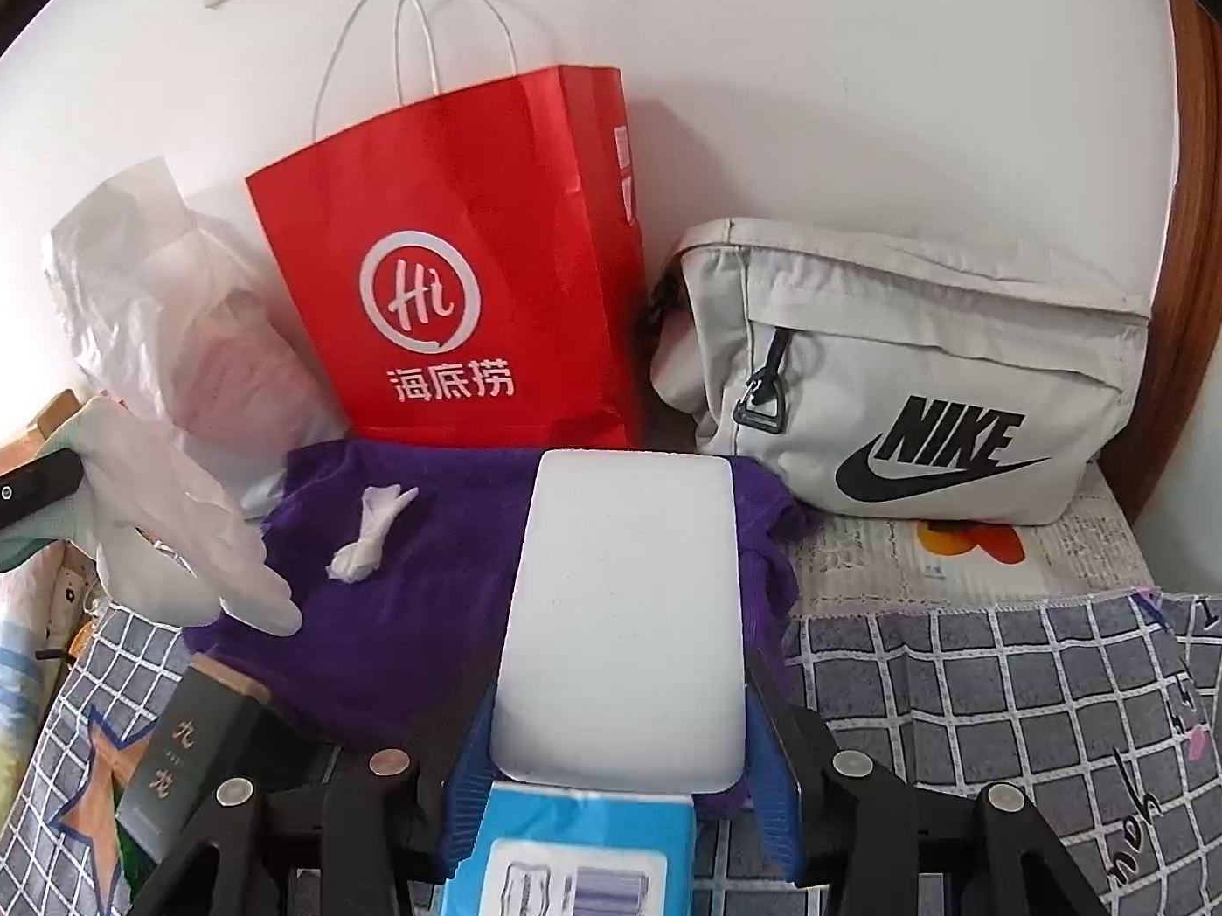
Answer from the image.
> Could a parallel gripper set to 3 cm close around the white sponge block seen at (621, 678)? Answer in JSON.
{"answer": false}
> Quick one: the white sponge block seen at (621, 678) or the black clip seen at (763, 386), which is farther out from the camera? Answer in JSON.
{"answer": "black clip"}
